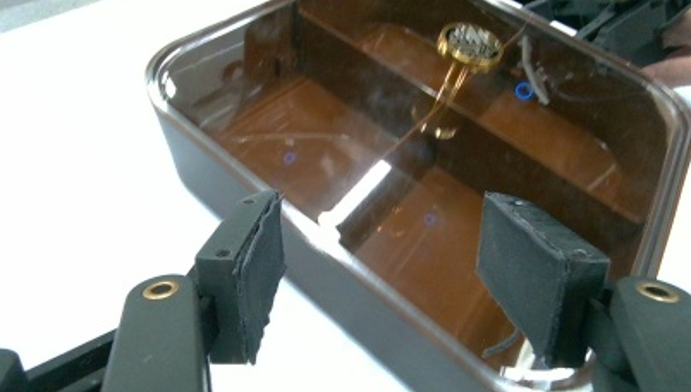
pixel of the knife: Not visible.
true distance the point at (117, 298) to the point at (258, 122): 14 cm.
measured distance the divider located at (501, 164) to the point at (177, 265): 19 cm.
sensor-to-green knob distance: Not in view.
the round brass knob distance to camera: 19 cm.
